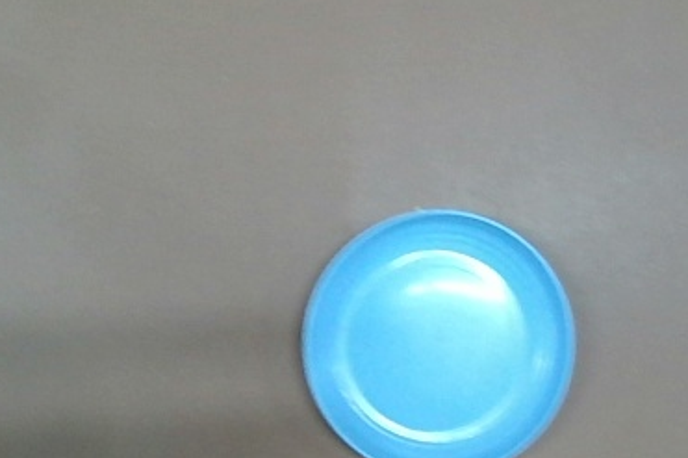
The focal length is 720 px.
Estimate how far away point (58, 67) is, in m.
0.526
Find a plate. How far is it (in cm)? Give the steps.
Location: (436, 323)
Edges: (303, 343), (573, 343)
Span in the image = 573 - 303 = 270 px
True span ≈ 19.9 cm
Distance from the camera = focal length * true span / span in the image = 720 * 19.9 / 270 = 53.1 cm
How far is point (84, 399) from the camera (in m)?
0.533
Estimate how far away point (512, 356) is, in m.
0.543
